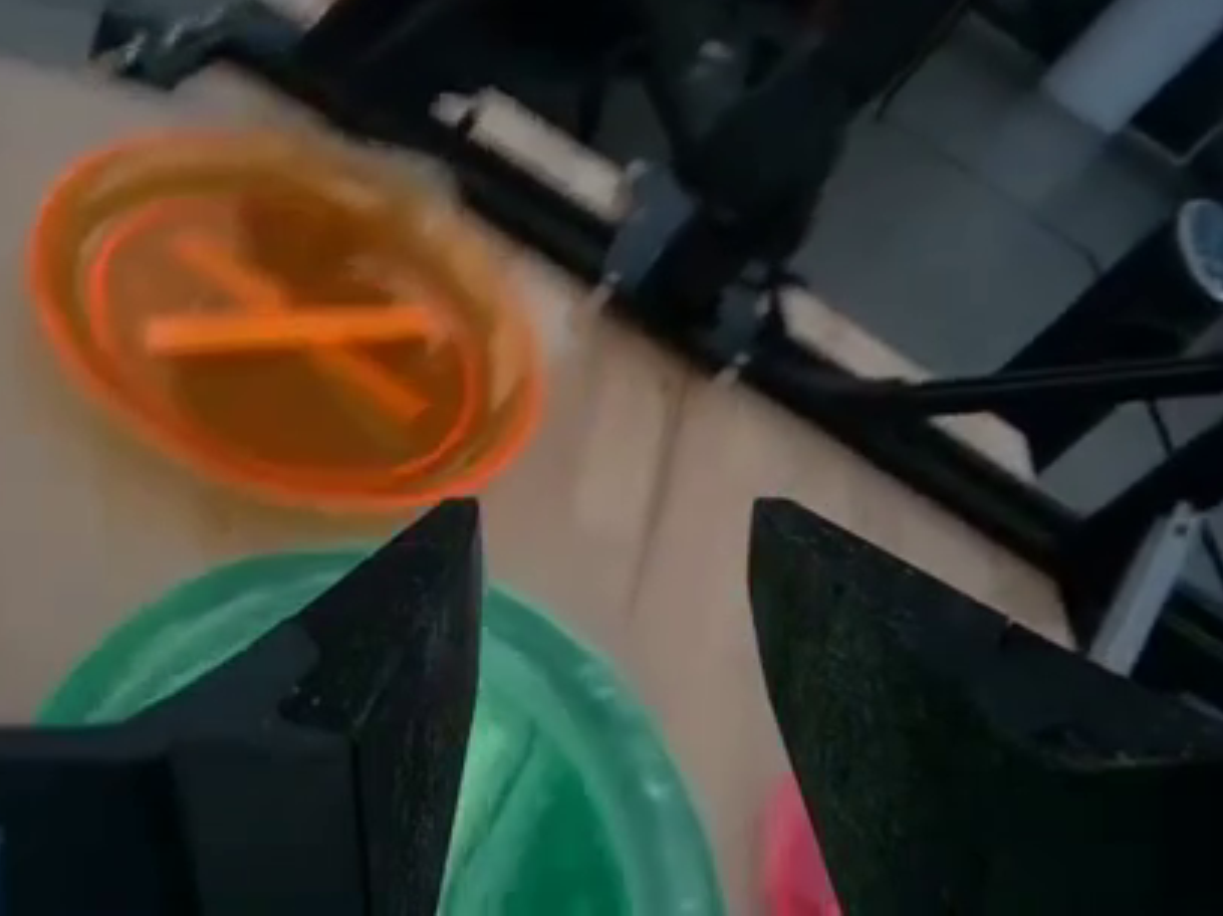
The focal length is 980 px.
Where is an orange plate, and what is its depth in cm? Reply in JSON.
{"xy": [245, 236], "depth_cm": 32.5}
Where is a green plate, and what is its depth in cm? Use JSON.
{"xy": [579, 830], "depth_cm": 22.8}
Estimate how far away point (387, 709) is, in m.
0.064
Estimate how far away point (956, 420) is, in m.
0.816
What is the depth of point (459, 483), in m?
0.280
